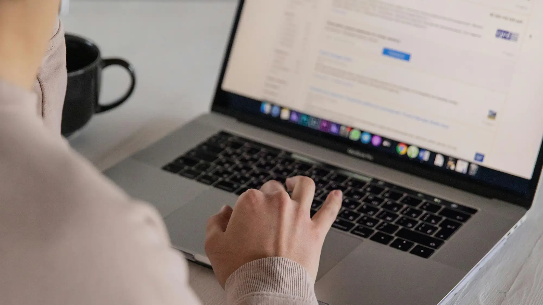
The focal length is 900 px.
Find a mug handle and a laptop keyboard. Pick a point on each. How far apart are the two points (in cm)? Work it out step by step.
Mug handle: pixel (129, 90), depth ≈ 90.8 cm
Laptop keyboard: pixel (358, 203), depth ≈ 78.1 cm
Offset across the image ≈ 24.3 cm
Depth offset = 90.8 - 78.1 = 12.7 cm
Total distance = √(offset across the image² + depth offset²) = √(24.3² + 12.7²) = 27.4 cm
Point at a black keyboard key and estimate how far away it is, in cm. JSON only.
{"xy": [419, 238], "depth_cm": 73.8}
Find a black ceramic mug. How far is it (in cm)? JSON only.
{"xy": [87, 83], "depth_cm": 83.7}
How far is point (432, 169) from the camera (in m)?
0.816
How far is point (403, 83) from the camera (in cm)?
81.7
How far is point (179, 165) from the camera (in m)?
0.832
